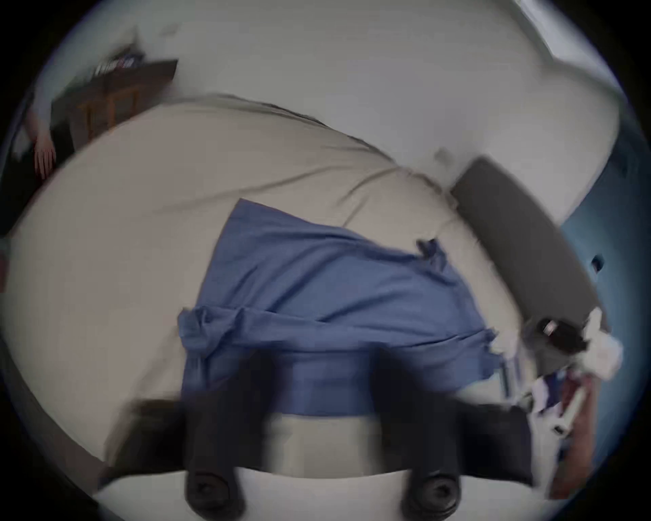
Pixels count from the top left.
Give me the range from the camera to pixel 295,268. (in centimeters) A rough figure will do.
29 cm
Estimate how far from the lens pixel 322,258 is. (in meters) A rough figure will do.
0.32 m
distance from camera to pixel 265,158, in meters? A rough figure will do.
0.45 m
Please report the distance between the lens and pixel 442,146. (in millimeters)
1094 mm
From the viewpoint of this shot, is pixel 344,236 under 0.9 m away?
yes
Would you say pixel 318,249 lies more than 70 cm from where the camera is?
no
